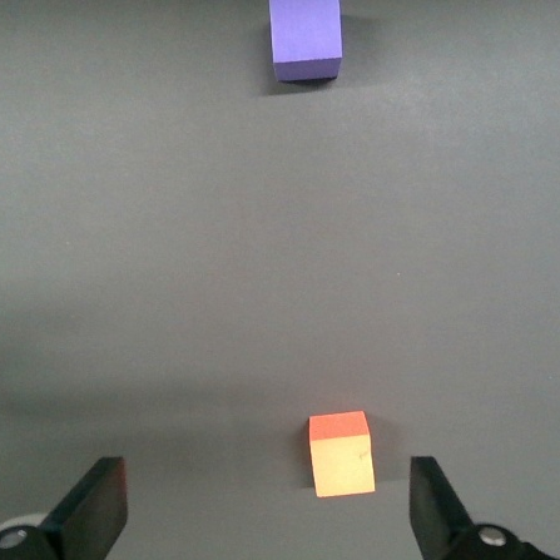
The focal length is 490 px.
**Quick check: is the orange block at (x=338, y=435) narrow enough for fingers that open to 4 cm? Answer yes or no.**
no

**The orange block at (x=338, y=435) won't move. To reach it, does the purple block at (x=305, y=25) go up or down in the image?**
down

